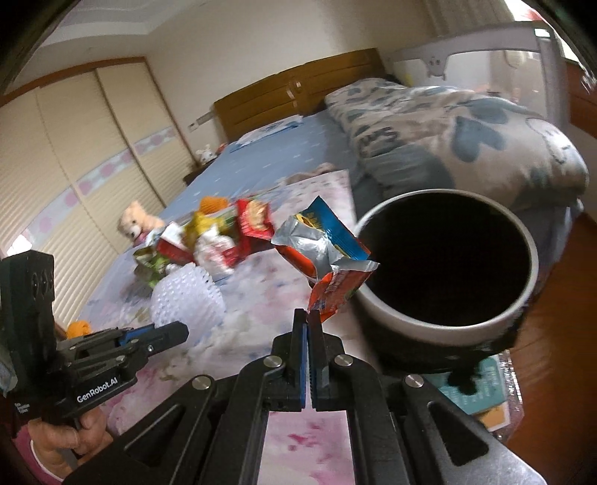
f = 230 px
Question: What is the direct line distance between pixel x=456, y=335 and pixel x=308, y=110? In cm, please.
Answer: 235.0 cm

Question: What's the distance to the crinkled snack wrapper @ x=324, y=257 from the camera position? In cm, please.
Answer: 12.3 cm

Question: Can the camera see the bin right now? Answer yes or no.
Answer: yes

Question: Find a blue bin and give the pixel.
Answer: blue bin not visible

